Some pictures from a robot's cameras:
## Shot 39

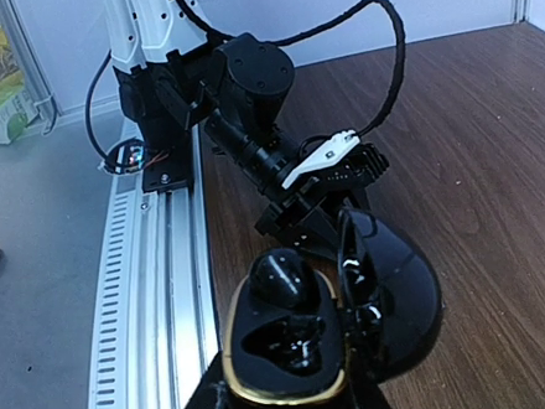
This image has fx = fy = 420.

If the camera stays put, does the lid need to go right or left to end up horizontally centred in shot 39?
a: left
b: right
a
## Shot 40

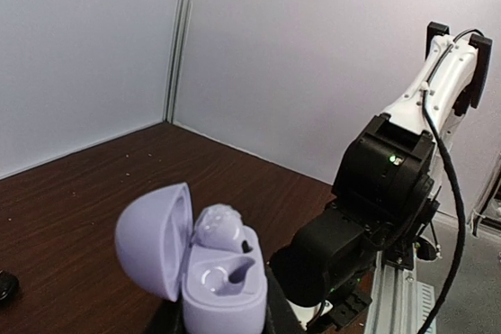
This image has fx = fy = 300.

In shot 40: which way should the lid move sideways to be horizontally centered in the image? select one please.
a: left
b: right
b
